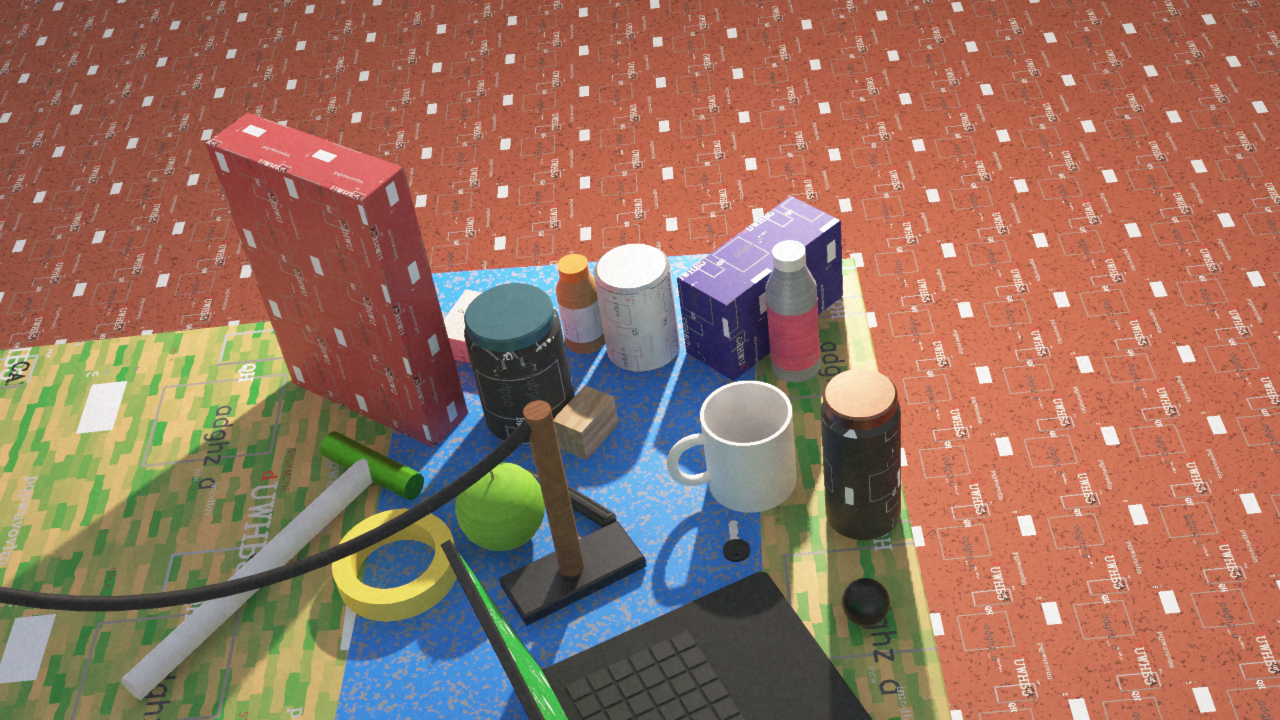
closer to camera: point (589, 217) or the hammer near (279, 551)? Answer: the hammer near (279, 551)
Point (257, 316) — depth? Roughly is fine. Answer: approximately 2.8 meters
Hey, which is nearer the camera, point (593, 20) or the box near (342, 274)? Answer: the box near (342, 274)
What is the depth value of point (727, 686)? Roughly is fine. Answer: approximately 1.3 meters
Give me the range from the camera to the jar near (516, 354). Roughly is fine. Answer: approximately 1.4 meters
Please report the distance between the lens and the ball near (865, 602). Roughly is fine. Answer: approximately 1.3 meters
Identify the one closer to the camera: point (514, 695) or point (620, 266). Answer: point (514, 695)
